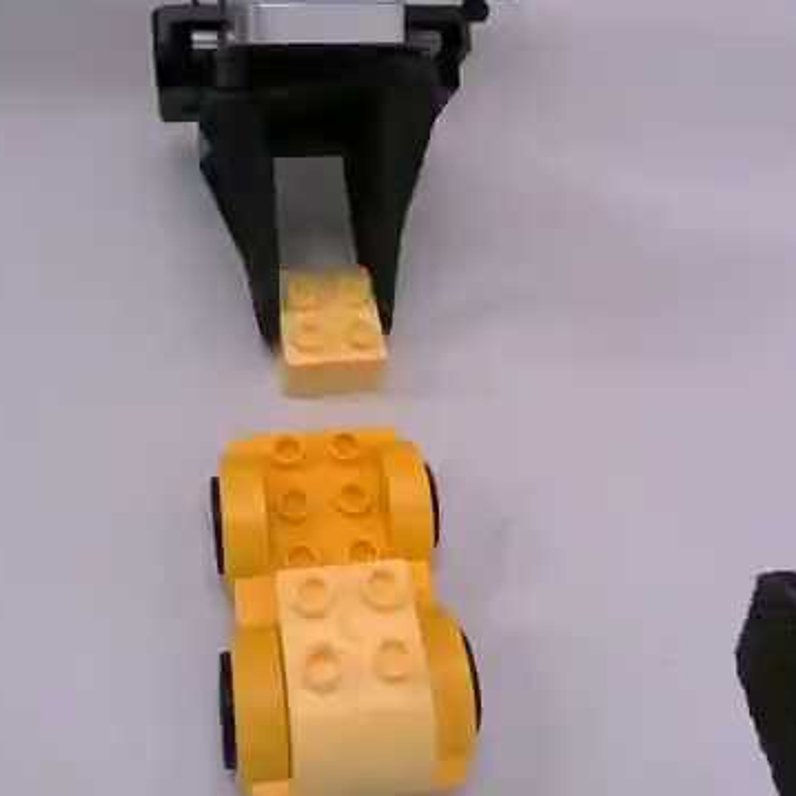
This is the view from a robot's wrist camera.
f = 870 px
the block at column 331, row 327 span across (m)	0.032
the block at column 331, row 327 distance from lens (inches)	11.0
